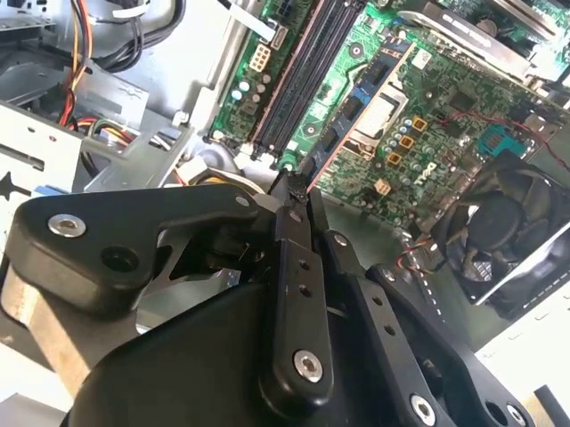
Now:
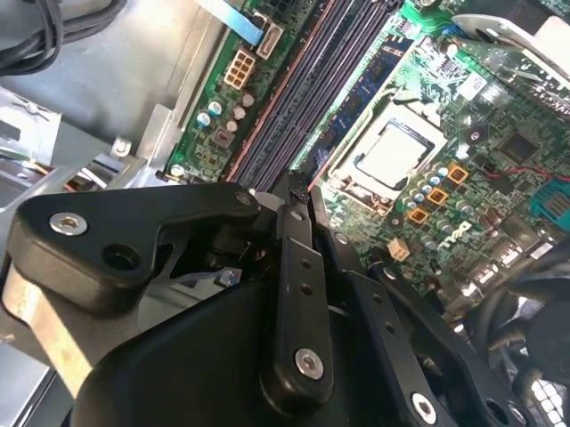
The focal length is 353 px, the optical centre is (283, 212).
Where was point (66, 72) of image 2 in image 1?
[139, 70]
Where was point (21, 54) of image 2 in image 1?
[117, 58]
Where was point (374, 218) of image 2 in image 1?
[362, 163]
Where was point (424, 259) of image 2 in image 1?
[404, 195]
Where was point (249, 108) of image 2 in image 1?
[268, 85]
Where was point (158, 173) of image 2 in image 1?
[204, 137]
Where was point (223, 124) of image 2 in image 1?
[249, 98]
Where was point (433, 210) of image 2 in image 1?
[405, 154]
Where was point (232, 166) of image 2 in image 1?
[256, 128]
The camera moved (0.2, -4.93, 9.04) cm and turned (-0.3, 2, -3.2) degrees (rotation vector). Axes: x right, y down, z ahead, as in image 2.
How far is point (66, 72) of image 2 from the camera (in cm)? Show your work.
Match in image 1: (139, 70)
Lens distortion: small
Corrected for the turn = (139, 70) rotated by (0.3, -2, 3.2) degrees = (132, 57)
Shift in x = 132 − 66 = 66 px
Pixels from centre = 132 − 283 = -151 px
Depth = (focal length × move right − pixels from centre × move ahead) ÷ shift = (353 × 0.2 − (-151) × 9.04) ÷ 66 = (70.6 − (-1365.04)) ÷ 66 = 1435.64 ÷ 66 = 21.8 cm
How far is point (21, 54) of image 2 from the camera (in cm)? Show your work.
Match in image 1: (117, 58)
Lens distortion: small
Corrected for the turn = (117, 58) rotated by (0.3, -2, 3.2) degrees = (110, 44)
Shift in x = 110 − 21 = 89 px
Pixels from centre = 110 − 283 = -173 px
Depth = (focal length × move right − pixels from centre × move ahead) ÷ shift = (353 × 0.2 − (-173) × 9.04) ÷ 89 = (70.6 − (-1563.92)) ÷ 89 = 1634.52 ÷ 89 = 18.4 cm
